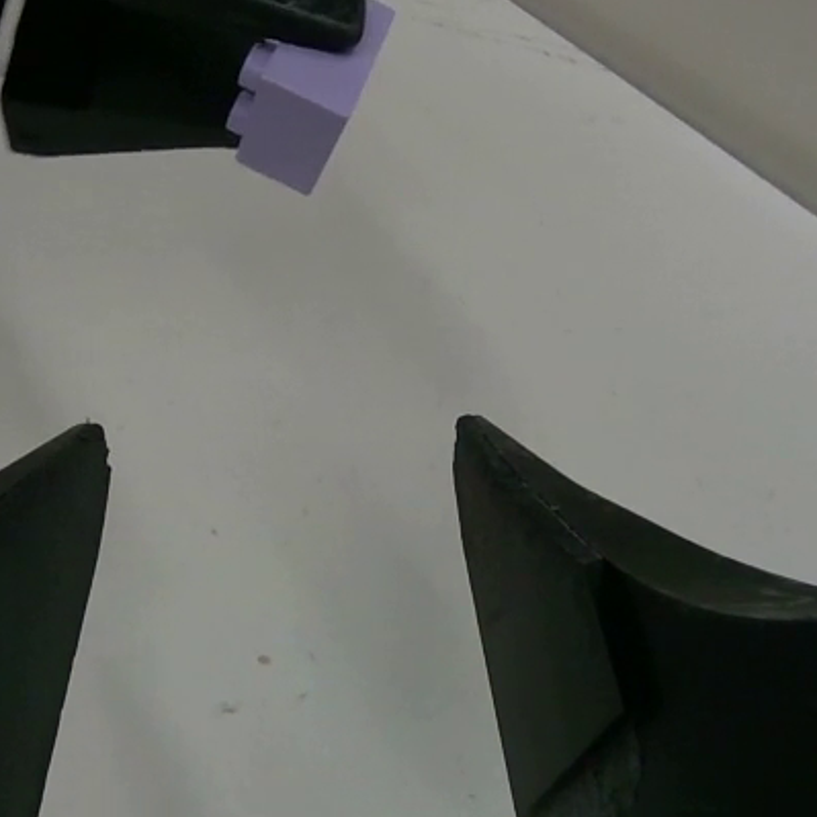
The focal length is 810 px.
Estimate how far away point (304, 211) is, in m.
0.572
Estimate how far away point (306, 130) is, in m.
0.173
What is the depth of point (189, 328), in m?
0.503
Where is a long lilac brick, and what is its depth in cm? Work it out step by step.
Location: (293, 111)
Edges: (251, 55), (356, 105)
Span in pixels = √((356 − 251)² + (105 − 55)²) = 116 px
Actual span ≈ 2.4 cm
Depth = focal length × actual span ÷ span in pixels = 810 × 2.4 ÷ 116 = 16.8 cm
